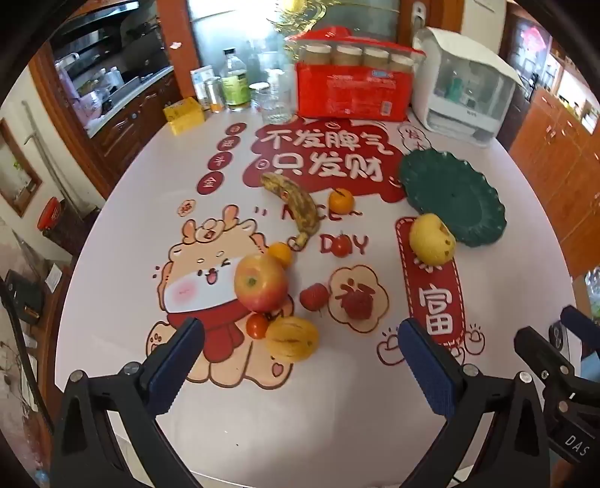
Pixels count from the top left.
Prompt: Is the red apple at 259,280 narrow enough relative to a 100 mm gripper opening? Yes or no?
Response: yes

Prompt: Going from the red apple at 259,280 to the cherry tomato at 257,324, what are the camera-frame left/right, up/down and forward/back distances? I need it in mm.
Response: left: 4 mm / down: 50 mm / forward: 4 mm

